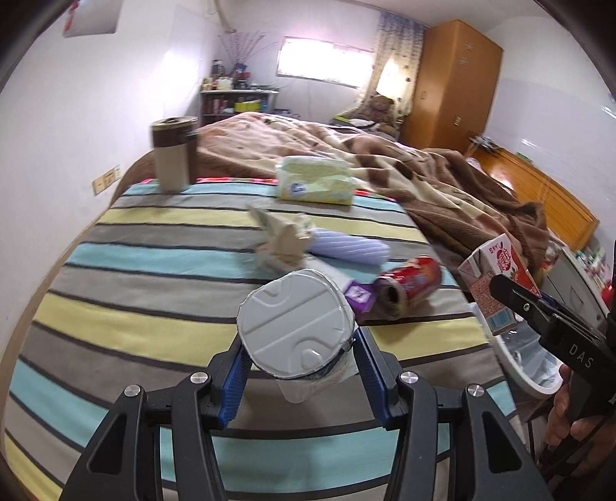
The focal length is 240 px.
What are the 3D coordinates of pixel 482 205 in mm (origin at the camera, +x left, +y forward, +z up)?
(-778, 795, 287)

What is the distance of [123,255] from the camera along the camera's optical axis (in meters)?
0.238

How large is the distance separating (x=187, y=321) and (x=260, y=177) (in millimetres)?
463

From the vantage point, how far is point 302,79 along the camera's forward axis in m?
1.962

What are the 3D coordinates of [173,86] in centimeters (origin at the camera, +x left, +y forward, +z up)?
(103.7, 121.0, 143.7)

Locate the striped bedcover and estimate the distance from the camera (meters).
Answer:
(134, 300), 0.198 meters

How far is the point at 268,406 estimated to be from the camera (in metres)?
0.157

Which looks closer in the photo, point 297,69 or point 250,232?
point 250,232

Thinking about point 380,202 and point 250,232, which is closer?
point 250,232

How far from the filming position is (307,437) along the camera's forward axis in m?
0.143

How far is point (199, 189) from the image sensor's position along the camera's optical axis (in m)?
0.386

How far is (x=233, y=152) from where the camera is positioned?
62.5 cm

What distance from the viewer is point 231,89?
1.755 m

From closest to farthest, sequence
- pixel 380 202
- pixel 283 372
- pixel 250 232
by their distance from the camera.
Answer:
pixel 283 372
pixel 250 232
pixel 380 202

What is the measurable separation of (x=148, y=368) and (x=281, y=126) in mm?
1296

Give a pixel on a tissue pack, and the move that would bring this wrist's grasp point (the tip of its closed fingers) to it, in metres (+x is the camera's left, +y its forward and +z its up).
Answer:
[315, 179], offset (-0.018, 0.263, 0.194)

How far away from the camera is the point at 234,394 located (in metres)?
0.077

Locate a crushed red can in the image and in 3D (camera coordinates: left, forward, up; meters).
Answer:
(408, 283), at (-0.100, 0.215, -0.012)

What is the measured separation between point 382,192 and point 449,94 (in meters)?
1.769

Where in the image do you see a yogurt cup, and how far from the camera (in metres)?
[294,327], 0.091 metres

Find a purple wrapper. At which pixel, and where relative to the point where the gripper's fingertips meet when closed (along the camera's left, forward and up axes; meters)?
[360,296], offset (-0.054, 0.097, 0.009)

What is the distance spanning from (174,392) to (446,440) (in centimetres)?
21.6
